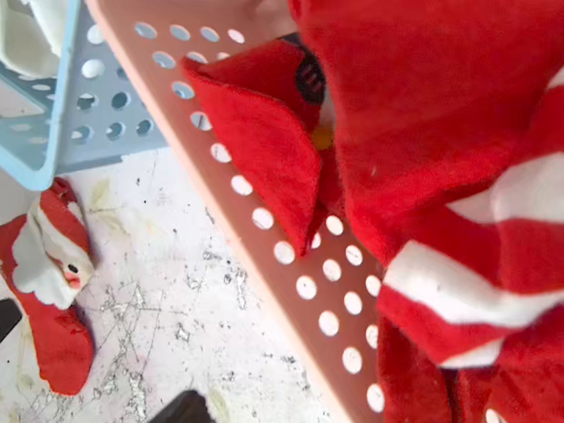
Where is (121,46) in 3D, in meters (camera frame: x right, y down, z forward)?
(-0.058, -0.060, 0.193)

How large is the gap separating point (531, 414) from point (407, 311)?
0.242ft

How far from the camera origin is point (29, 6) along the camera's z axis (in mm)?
268

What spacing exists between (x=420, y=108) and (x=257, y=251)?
91 mm

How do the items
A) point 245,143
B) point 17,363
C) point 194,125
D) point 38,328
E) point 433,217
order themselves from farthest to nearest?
point 17,363, point 38,328, point 194,125, point 245,143, point 433,217

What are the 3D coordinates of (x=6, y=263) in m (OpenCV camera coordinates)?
(-0.191, 0.032, 0.417)

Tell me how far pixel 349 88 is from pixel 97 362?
382 millimetres

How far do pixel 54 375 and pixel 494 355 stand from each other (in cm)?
41.5

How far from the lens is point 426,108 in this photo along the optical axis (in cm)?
10.0

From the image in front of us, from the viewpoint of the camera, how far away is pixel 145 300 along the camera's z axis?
371 millimetres

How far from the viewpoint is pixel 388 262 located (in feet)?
0.484

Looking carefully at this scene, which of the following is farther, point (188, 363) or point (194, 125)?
point (188, 363)

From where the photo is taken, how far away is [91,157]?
0.247 m

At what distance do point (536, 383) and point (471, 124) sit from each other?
103 millimetres

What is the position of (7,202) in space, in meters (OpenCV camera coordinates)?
(-0.214, -0.012, 0.461)

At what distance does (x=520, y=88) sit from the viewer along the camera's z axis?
92 mm

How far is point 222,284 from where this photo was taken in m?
0.317

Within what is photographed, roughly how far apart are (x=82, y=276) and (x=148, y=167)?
98 mm

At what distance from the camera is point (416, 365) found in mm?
149

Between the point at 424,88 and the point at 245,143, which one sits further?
the point at 245,143

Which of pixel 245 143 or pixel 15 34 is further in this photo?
pixel 15 34

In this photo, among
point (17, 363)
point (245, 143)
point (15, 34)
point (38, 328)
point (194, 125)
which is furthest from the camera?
point (17, 363)

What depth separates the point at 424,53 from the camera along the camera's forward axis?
9.2 cm
